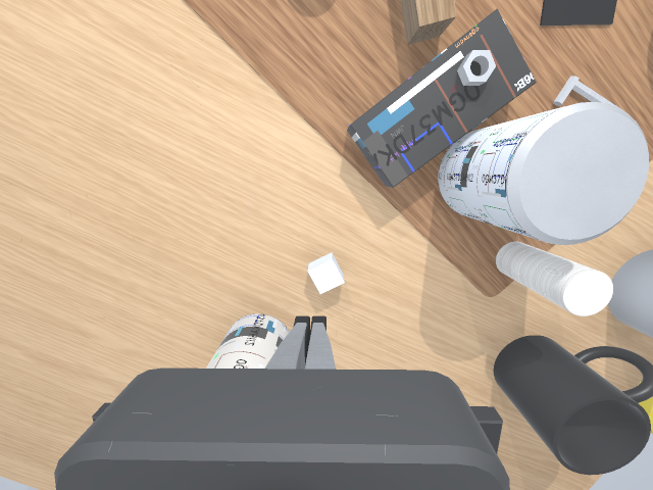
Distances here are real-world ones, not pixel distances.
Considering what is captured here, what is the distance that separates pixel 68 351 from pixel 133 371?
0.07 meters

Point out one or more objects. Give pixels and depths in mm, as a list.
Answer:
- cylinder [556, 278]: 210 mm
- block [325, 273]: 261 mm
- nut [484, 63]: 208 mm
- box [441, 103]: 219 mm
- hex key [580, 90]: 243 mm
- mug [571, 387]: 236 mm

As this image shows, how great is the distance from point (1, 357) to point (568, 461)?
1.741 feet

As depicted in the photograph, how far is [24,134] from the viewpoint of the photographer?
25.6 centimetres

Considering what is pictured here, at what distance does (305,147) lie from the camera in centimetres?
25.9

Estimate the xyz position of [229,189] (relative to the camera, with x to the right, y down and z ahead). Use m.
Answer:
(-0.086, -0.049, 0.268)

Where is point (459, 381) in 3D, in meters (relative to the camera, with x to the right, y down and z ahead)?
(0.139, 0.142, 0.316)

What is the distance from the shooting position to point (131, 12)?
0.23 metres

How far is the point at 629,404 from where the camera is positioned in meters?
0.24

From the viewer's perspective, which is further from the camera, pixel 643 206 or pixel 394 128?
pixel 643 206

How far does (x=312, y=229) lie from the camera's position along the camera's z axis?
10.89 inches

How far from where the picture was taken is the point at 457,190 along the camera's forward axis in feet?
0.74

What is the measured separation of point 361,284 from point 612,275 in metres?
0.24

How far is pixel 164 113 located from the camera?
253 millimetres

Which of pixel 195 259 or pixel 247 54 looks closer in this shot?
pixel 247 54

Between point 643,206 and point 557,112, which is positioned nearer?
point 557,112

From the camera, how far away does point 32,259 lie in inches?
11.13

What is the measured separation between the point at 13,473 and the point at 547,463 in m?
0.60
